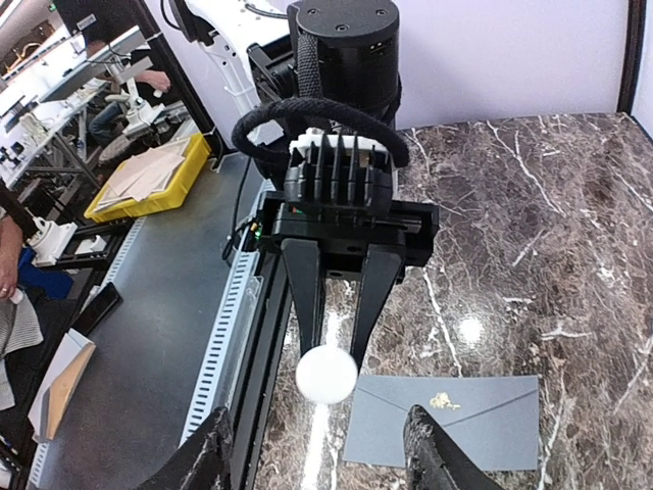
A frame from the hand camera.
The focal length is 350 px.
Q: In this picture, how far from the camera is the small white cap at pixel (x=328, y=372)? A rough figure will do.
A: roughly 12 cm
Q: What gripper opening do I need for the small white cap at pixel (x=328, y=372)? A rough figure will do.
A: roughly 2 cm
